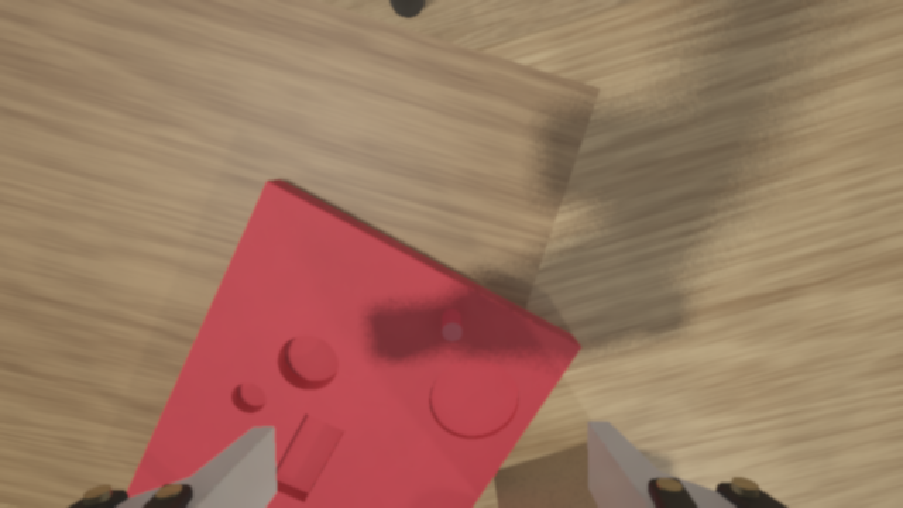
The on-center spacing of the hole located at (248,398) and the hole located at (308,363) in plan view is 0.04 m.
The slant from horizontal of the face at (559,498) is 90°.
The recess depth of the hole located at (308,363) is 0.01 m.
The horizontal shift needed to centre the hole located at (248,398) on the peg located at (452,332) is 0.12 m.
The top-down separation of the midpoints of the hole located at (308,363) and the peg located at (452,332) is 0.08 m.
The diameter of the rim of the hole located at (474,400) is 0.05 m.
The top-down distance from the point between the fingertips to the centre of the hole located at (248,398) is 0.11 m.
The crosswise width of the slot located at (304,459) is 0.02 m.
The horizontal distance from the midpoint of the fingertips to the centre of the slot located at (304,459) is 0.11 m.
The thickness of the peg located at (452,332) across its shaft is 0.01 m.
